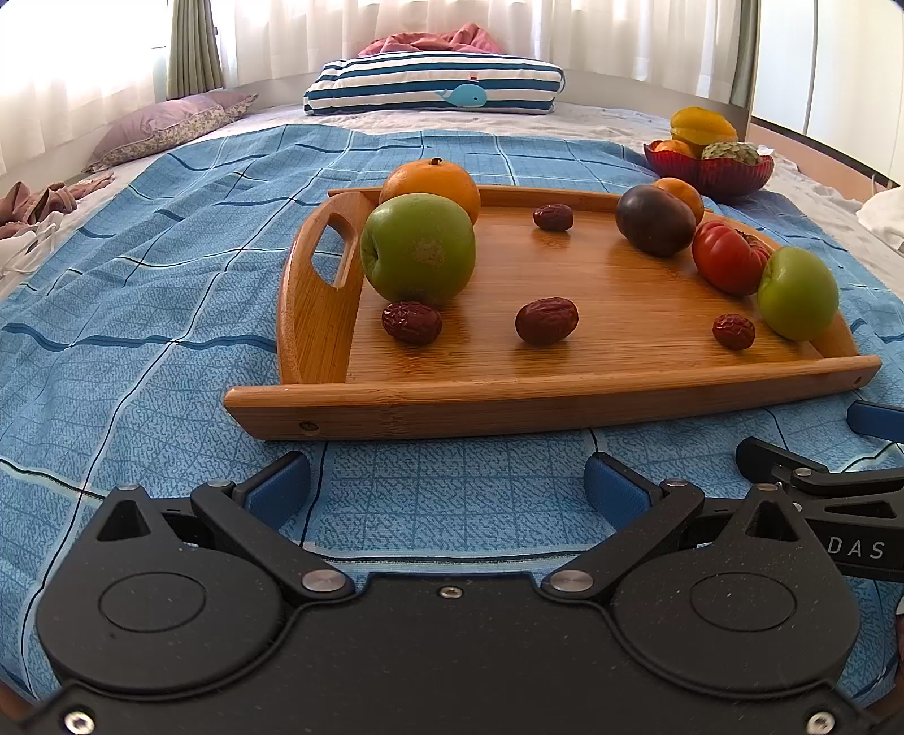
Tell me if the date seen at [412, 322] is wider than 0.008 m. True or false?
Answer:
True.
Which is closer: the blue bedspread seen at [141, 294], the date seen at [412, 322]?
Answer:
date
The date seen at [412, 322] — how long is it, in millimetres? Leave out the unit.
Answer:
28
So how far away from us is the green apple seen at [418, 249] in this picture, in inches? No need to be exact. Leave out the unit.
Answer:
7
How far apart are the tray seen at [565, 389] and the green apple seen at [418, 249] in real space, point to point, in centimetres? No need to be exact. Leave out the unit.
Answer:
9
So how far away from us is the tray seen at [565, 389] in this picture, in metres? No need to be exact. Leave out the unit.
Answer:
0.15
